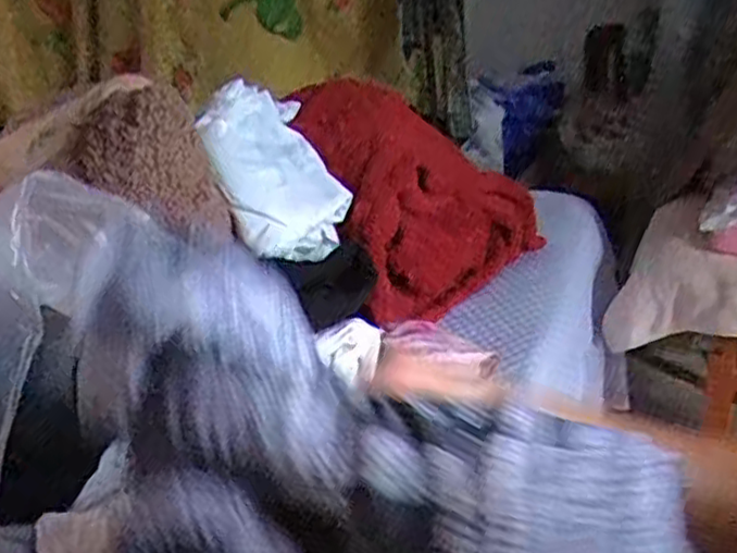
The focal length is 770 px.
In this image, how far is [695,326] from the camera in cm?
117.3

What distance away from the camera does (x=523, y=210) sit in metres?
1.10

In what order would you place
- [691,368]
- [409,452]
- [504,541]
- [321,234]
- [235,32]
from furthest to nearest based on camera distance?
1. [235,32]
2. [691,368]
3. [321,234]
4. [409,452]
5. [504,541]

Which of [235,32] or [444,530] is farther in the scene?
[235,32]

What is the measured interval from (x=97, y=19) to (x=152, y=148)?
1.48m

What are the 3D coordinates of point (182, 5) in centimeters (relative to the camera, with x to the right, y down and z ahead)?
(-46.2, -66.9, 189.6)

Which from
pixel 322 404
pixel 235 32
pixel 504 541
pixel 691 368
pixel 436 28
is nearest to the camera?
pixel 504 541

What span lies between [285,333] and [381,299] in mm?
560

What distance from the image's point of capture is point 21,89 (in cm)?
212.7

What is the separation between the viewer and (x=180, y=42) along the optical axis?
194.7 cm

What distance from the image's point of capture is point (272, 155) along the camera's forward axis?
0.90 meters

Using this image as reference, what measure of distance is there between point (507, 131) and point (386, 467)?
1511 millimetres

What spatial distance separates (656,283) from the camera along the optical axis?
1.17m

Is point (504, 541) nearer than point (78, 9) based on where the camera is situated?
Yes

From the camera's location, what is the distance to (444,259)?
106.2 cm

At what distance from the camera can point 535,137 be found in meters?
1.62

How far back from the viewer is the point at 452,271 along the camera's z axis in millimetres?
1073

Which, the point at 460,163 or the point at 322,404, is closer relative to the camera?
the point at 322,404

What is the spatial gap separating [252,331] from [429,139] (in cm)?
76.7

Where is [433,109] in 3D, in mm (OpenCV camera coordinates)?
(168, -433, 1987)

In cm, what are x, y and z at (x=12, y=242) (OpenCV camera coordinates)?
(-26.5, -2.5, 57.0)

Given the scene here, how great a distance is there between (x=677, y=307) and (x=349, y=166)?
570 mm

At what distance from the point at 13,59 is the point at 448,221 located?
5.316 feet
